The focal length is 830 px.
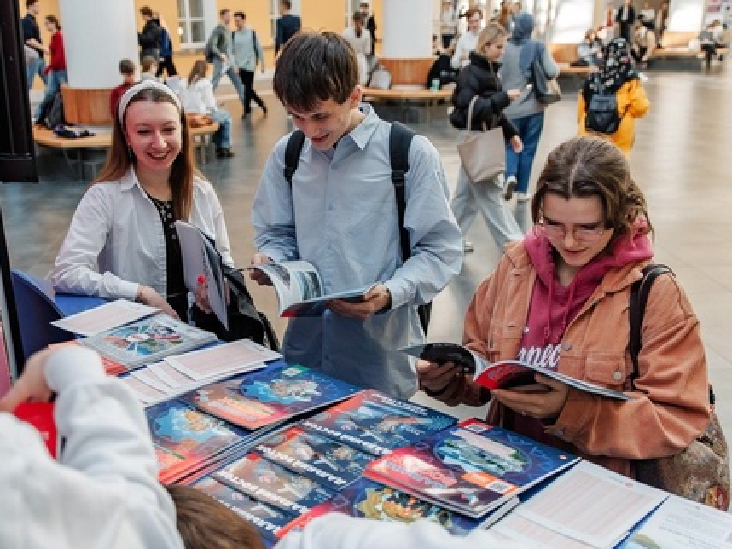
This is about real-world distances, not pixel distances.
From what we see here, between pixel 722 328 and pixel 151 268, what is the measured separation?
329 cm

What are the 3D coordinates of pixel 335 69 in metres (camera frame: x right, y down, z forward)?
(-0.08, -0.53, 2.18)

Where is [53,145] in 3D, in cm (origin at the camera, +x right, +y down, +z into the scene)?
(-322, -132, 852)

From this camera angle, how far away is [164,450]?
1689mm

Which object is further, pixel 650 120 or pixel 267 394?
pixel 650 120

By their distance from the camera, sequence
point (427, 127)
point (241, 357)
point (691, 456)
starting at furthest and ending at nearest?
point (427, 127) → point (241, 357) → point (691, 456)

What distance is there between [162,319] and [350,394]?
73cm

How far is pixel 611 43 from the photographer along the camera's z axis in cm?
652

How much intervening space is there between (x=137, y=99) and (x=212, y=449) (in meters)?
1.38

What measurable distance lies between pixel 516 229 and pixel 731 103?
34.4ft

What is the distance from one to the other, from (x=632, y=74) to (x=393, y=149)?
453 cm

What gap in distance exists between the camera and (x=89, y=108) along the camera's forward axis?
863 centimetres

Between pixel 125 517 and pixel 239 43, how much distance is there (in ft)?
44.3

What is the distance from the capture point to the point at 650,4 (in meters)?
31.2

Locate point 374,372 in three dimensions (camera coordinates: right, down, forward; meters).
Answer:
(0.03, 0.30, 2.53)

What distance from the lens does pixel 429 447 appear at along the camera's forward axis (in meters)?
1.72

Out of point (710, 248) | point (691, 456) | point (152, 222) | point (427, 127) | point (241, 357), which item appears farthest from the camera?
point (427, 127)

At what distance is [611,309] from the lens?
6.21 feet

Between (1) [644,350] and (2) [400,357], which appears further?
(2) [400,357]

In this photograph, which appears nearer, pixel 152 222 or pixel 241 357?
pixel 241 357

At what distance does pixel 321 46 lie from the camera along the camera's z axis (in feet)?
7.08

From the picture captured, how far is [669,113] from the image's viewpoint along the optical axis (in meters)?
13.2

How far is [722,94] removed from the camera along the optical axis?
1576 centimetres
